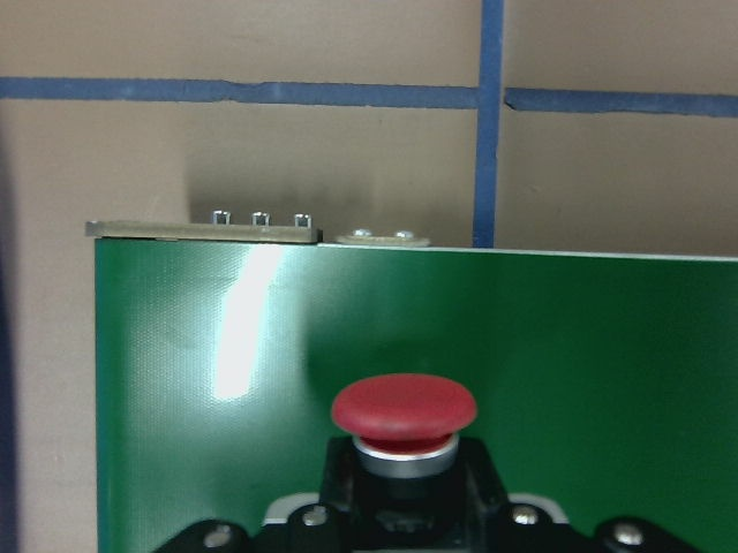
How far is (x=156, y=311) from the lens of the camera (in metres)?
0.185

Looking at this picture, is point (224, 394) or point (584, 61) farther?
point (584, 61)

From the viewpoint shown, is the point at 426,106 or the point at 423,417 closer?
the point at 423,417

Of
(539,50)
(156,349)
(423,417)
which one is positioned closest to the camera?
(423,417)

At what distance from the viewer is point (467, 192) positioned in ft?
0.819

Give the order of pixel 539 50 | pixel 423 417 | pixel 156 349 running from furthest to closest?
pixel 539 50 > pixel 156 349 > pixel 423 417

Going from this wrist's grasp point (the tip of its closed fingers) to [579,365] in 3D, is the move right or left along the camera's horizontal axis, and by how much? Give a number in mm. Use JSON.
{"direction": "right", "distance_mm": 60}

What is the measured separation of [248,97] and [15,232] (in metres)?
0.128

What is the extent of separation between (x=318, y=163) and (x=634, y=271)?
142 millimetres

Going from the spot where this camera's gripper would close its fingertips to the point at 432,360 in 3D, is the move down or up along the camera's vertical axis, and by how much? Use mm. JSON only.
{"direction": "up", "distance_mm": 29}

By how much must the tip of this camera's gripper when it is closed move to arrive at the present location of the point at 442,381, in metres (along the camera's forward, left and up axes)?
(-0.006, -0.008, 0.028)

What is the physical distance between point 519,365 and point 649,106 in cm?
14.6

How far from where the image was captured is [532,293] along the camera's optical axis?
0.608ft

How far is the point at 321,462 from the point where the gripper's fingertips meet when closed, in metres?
0.043

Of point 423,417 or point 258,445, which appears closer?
point 423,417

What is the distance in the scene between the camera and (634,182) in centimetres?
24.9

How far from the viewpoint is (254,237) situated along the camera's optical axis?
183 mm

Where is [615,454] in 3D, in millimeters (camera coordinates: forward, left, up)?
(190, -86, -62)

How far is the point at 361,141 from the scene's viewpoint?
0.814ft

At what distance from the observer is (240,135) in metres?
0.248

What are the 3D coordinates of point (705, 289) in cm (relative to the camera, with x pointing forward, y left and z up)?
(18.5, -11.5, -0.4)

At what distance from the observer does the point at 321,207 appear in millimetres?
250

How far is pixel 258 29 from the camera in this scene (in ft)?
0.804

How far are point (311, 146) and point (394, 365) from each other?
0.380ft

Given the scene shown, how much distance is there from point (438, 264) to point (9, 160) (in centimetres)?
21.0

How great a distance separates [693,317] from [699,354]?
0.044ft

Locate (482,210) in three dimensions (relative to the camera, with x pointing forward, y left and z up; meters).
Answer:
(0.250, -0.052, 0.032)
